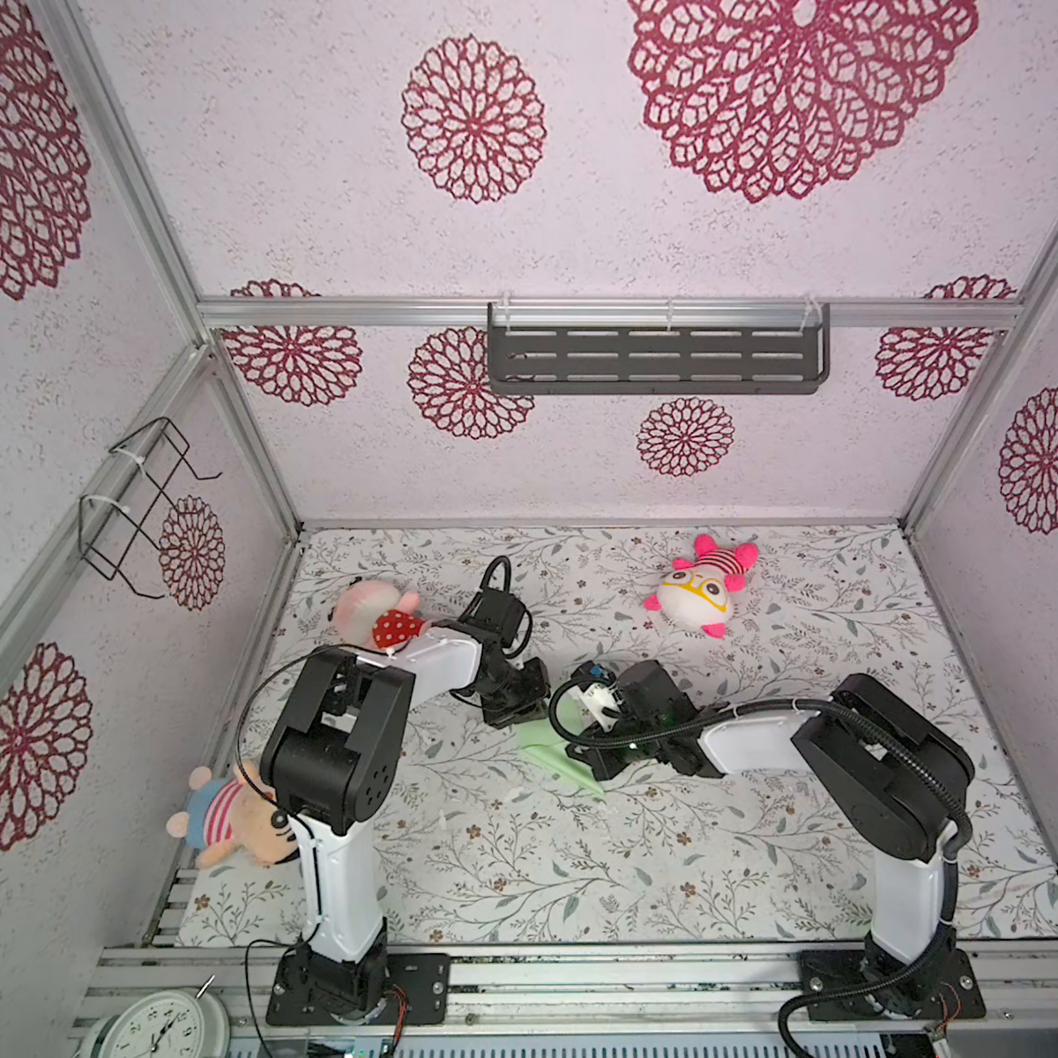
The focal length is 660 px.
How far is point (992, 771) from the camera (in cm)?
93.6
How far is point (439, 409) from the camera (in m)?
1.098
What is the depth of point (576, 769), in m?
0.919
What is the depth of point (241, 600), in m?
1.102
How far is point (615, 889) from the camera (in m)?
0.830
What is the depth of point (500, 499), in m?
1.247
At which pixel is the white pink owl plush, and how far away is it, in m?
(697, 595), 1.030 m
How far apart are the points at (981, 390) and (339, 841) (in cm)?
110.6
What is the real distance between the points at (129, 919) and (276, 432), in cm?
74.5
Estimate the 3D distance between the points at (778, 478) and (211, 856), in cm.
107.1
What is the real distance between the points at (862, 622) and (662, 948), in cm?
61.6
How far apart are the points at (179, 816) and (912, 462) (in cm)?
127.2
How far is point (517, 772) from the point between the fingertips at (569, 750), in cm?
8.0
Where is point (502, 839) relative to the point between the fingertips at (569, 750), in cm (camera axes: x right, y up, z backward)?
-8.8, -9.9, 7.5
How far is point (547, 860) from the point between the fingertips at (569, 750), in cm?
15.4
